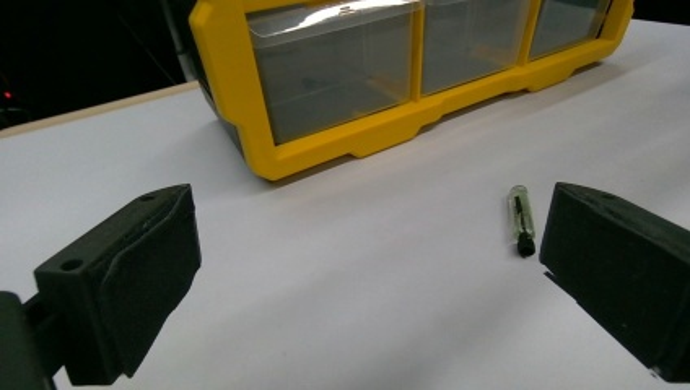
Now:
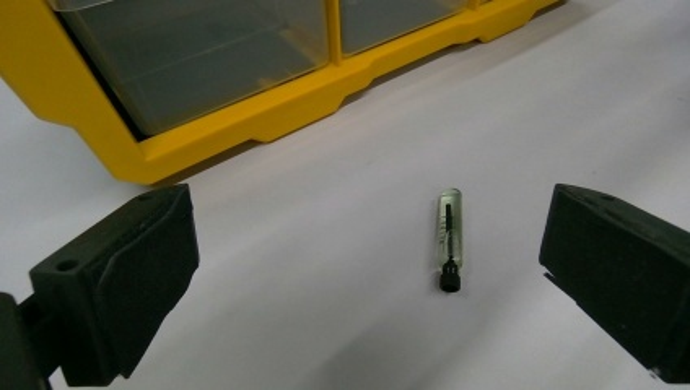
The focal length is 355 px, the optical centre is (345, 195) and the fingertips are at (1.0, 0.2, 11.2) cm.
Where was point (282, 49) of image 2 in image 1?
[369, 91]
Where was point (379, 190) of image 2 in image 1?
[456, 190]
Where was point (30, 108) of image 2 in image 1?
[221, 109]
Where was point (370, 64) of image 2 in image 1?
[441, 101]
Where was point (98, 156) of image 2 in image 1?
[249, 152]
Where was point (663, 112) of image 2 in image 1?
out of view
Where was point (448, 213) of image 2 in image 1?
[518, 202]
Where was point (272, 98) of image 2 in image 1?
[366, 122]
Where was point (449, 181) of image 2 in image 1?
[514, 184]
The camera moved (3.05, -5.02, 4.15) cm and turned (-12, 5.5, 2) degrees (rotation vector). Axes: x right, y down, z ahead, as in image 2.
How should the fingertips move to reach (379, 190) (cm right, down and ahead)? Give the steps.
Same point in image 1: (456, 190)
Lens distortion: small
Corrected for the turn = (456, 190) rotated by (12, -5.5, -2) degrees = (420, 112)
Shift in y = 112 - 190 = -78 px
Pixels from centre = 112 - 195 = -83 px
Depth = (focal length * move down - pixels from centre * move ahead) / shift = (355 * (-5.02) - (-83) * 4.15) / (-78) = (-1782.1 - (-344.45)) / (-78) = -1437.65 / (-78) = 18.4 cm
Right of the camera = (x - centre x) * depth / focal length = (379 - 345) * 18.4 / 355 = 1.8 cm
Down from the camera = (y - centre y) * depth / focal length = (190 - 195) * 18.4 / 355 = -0.3 cm
From the fingertips = (right, down, depth) - fingertips = (1.8, -0.3, 18.4) - (1.0, 0.2, 11.2) = (0.8, -0.5, 7.2) cm
If I closed now, would that point be between the fingertips? no
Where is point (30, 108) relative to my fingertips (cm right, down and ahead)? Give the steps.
Same point in image 1: (221, 109)
Lens distortion: small
Corrected for the turn = (221, 109) rotated by (12, -5.5, -2) degrees = (165, 25)
Shift in x = 165 - 30 = 135 px
Pixels from centre = 165 - 345 = -180 px
Depth = (focal length * move right - pixels from centre * move ahead) / shift = (355 * 3.05 - (-180) * 4.15) / 135 = (1082.75 - (-747)) / 135 = 1829.75 / 135 = 13.6 cm
Right of the camera = (x - centre x) * depth / focal length = (30 - 345) * 13.6 / 355 = -12.1 cm
Down from the camera = (y - centre y) * depth / focal length = (108 - 195) * 13.6 / 355 = -3.3 cm
From the fingertips = (right, down, depth) - fingertips = (-12.1, -3.3, 13.6) - (1.0, 0.2, 11.2) = (-13.1, -3.5, 2.4) cm
If I closed now, would that point be between the fingertips? no
